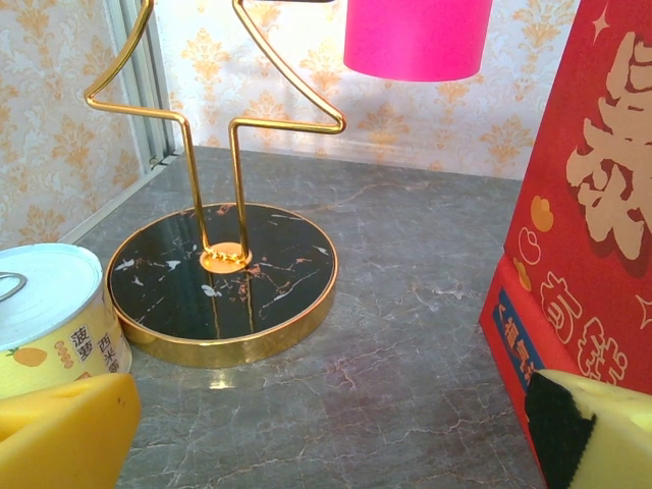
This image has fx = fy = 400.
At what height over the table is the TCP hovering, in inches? 4.2
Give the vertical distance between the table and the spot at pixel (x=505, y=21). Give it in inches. 6.0
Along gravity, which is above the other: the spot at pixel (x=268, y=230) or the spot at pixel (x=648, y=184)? spot at pixel (x=648, y=184)
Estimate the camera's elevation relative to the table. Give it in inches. 7.5
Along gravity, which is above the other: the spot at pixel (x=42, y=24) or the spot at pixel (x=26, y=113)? spot at pixel (x=42, y=24)
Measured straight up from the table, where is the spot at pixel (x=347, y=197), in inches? 0.0
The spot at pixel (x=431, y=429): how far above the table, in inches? 0.0
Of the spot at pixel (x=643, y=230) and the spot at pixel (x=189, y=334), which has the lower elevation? spot at pixel (x=189, y=334)
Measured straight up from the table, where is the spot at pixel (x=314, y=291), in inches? 0.8
